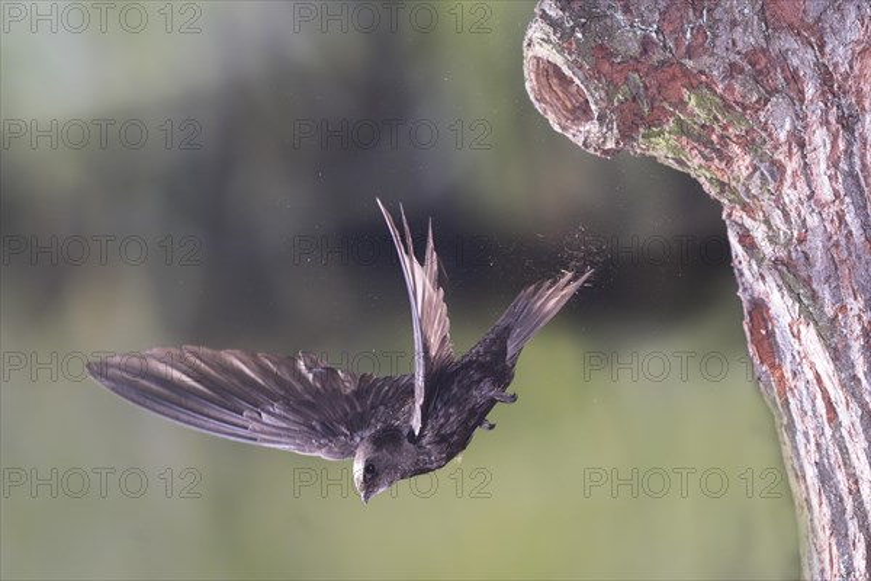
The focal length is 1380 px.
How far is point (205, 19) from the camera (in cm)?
91.0
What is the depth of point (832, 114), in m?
0.67
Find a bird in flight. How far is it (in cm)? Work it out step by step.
Pixel: (344, 397)
Opposite edges: (96, 379), (588, 275)
Apparent size = √((588 - 96)² + (379 - 275)²) = 503 px
Physical size ≈ 26.5 cm
Distance from the camera = focal length × physical size / apparent size = 1380 × 26.5 / 503 = 72.7 cm
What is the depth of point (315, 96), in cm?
88.7
